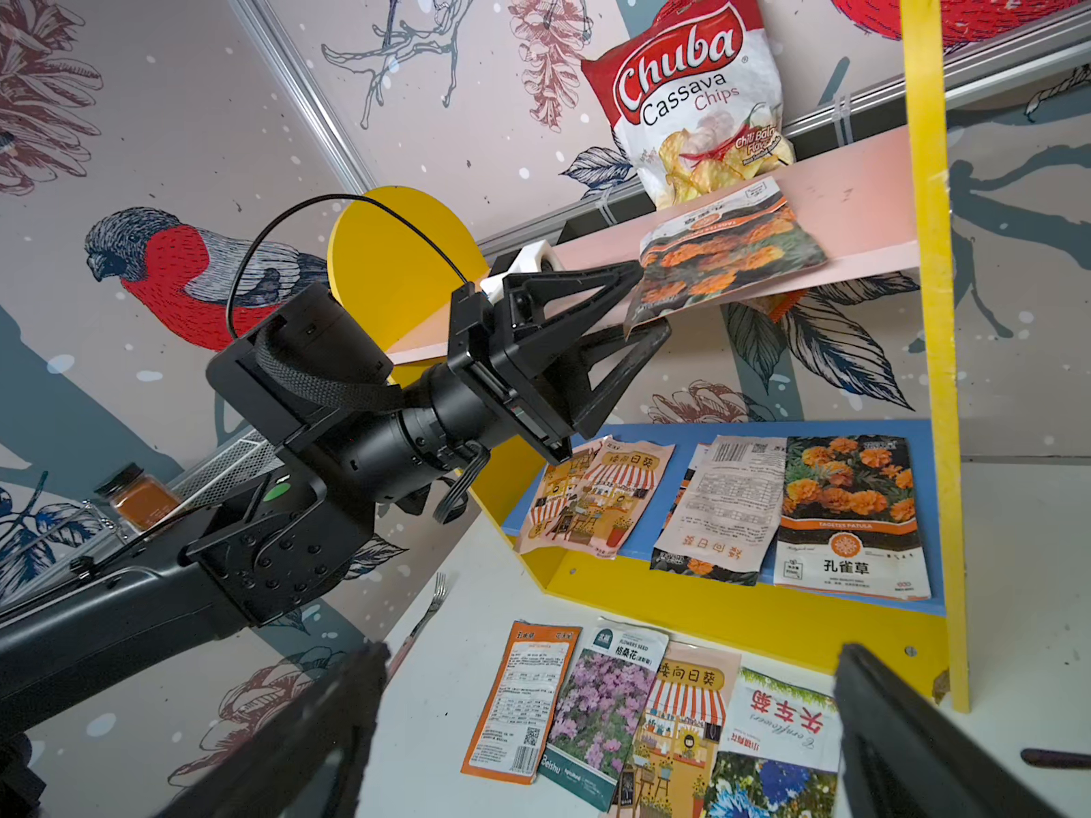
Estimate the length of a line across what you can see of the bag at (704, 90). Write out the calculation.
Real span ≈ 16.4 cm
Edges: (611, 125), (775, 65)
Span in the image = sqrt((775 - 611)^2 + (125 - 65)^2) = 175 px
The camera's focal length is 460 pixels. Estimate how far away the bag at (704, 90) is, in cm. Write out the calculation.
Distance from the camera = focal length * real span / span in the image = 460 * 16.4 / 175 = 43.1 cm
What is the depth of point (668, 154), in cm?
45.1
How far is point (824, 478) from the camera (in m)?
0.457
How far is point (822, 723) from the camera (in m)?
0.431
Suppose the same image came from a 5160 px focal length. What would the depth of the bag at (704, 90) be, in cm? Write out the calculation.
Distance from the camera = focal length * real span / span in the image = 5160 * 16.4 / 175 = 483.6 cm
